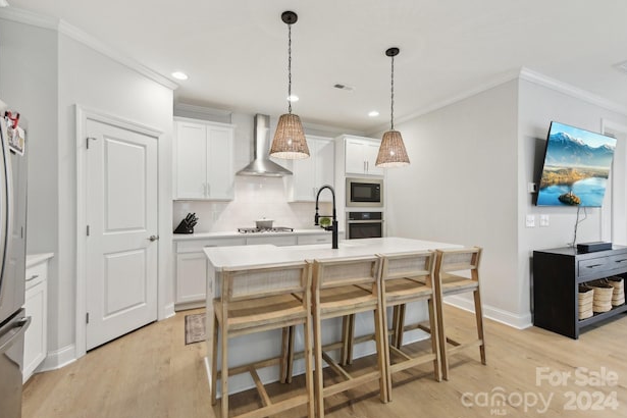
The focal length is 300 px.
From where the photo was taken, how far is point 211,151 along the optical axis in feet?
12.9

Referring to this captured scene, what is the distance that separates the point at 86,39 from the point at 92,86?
36cm

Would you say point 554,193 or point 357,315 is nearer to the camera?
point 357,315

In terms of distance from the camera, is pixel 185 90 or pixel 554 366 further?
pixel 185 90

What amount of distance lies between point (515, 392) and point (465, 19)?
267 cm

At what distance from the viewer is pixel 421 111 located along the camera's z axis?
4178mm

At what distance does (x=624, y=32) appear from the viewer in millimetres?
2345

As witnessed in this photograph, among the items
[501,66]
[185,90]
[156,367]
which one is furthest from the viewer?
[185,90]

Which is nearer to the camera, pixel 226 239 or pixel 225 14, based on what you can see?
pixel 225 14

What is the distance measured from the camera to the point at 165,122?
3283mm

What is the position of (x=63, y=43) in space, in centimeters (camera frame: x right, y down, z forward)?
(-195, -129, 233)

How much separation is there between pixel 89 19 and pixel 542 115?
14.2 ft

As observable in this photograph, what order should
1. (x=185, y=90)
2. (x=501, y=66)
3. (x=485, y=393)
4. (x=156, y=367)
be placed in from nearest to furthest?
(x=485, y=393) < (x=156, y=367) < (x=501, y=66) < (x=185, y=90)

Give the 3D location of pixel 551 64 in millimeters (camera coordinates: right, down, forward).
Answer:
(2325, -1413, 2894)

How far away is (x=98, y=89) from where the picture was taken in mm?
2599

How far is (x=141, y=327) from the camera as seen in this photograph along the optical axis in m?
3.06

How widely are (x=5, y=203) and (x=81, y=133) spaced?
1.44m

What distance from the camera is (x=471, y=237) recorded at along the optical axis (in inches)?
138

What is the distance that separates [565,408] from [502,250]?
1.62m

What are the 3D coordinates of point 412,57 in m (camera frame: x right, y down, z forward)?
(0.92, -1.41, 2.76)

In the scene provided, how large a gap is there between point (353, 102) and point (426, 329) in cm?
286

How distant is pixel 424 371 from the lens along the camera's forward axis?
223 centimetres

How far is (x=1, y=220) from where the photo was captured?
126cm
